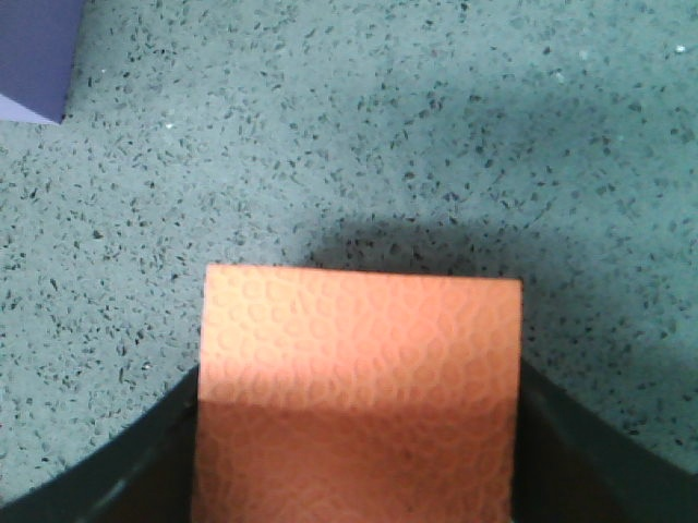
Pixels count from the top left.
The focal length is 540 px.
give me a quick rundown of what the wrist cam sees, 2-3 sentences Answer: An orange block with a pebbled texture sits at the bottom centre, with dark blurry shapes on either side that look like gripper fingers. Part of a purple block shows in the top left corner. The surface underneath is grey-green with dark speckles.
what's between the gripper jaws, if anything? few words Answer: Looks like an orange block
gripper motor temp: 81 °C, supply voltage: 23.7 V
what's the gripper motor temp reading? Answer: 81 °C
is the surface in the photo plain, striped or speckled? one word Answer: Speckled
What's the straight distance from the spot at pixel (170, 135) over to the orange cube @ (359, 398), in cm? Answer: 12.3
